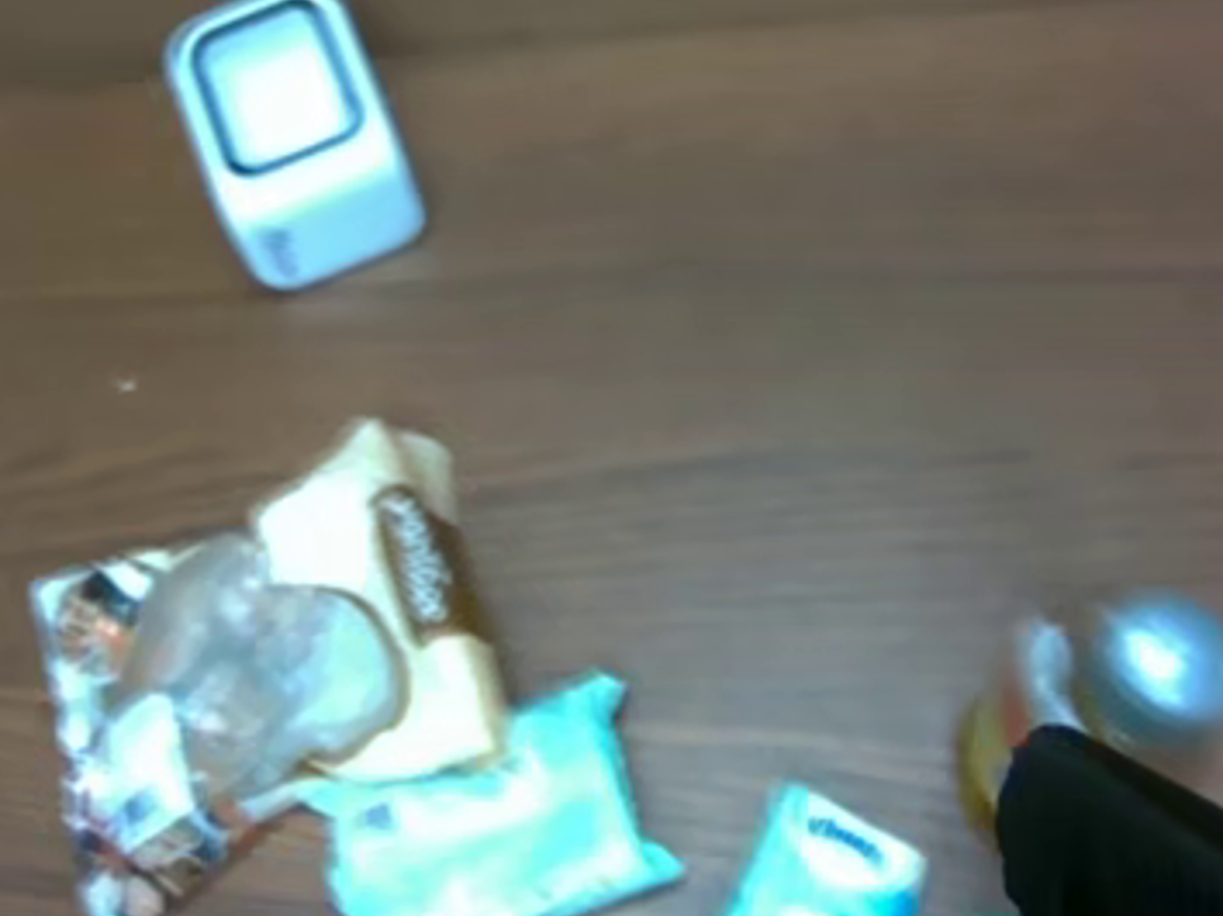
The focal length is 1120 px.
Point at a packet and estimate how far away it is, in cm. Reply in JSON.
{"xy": [481, 855], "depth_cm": 40.5}
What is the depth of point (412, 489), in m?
0.46
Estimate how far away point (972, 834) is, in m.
0.40
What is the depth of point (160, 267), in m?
0.61
